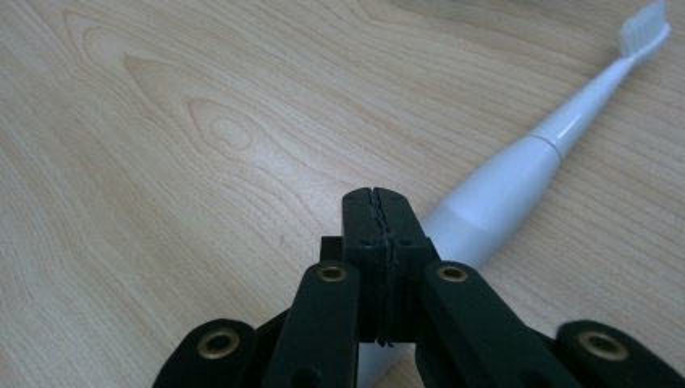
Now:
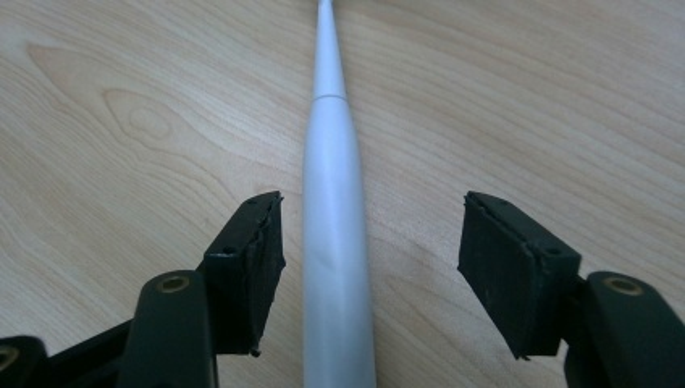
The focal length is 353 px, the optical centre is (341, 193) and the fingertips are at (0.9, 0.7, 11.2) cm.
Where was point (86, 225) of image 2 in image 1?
[154, 232]
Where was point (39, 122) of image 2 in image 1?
[124, 126]
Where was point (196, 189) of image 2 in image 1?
[273, 205]
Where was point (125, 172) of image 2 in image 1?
[200, 180]
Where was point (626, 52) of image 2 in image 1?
out of view
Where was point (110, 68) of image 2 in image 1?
[198, 80]
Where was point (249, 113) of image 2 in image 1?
[335, 130]
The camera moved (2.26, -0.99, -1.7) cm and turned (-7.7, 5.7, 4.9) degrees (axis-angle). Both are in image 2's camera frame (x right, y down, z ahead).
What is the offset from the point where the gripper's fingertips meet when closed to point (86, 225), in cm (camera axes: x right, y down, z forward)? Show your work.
Match in image 1: (154, 232)
Lens distortion: small
With the camera's turn undone = (154, 232) rotated by (7.7, -5.7, -4.9) degrees = (111, 203)
Parallax in x = 111 - 86 = 25 px
Pixels from centre = 111 - 341 = -230 px
Depth = (focal length × move right - pixels from centre × move ahead) / parallax = (353 × 2.26 - (-230) × (-1.7)) / 25 = (797.78 - 391) / 25 = 406.78 / 25 = 16.3 cm
Right of the camera = (x - centre x) × depth / focal length = (86 - 341) × 16.3 / 353 = -11.8 cm
Down from the camera = (y - centre y) × depth / focal length = (225 - 193) × 16.3 / 353 = 1.5 cm
From the fingertips = (right, down, depth) - fingertips = (-11.8, 1.5, 16.3) - (0.9, 0.7, 11.2) = (-12.7, 0.8, 5.1) cm
Would closing now pinch that exact spot? no
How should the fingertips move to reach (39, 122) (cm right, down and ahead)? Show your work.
Match in image 1: (124, 126)
Lens distortion: small
With the camera's turn undone = (124, 126) rotated by (7.7, -5.7, -4.9) degrees = (56, 91)
Parallax in y = 91 - 122 = -31 px
Pixels from centre = 91 - 193 = -102 px
Depth = (focal length × move down - pixels from centre × move ahead) / parallax = (353 × (-0.99) - (-102) × (-1.7)) / (-31) = (-349.47 - 173.4) / (-31) = -522.87 / (-31) = 16.9 cm
Right of the camera ≈ -14.7 cm
Down from the camera ≈ -3.4 cm
From the fingertips = (right, down, depth) - fingertips = (-14.7, -3.4, 16.9) - (0.9, 0.7, 11.2) = (-15.6, -4.1, 5.7) cm
Would closing now pinch that exact spot? no
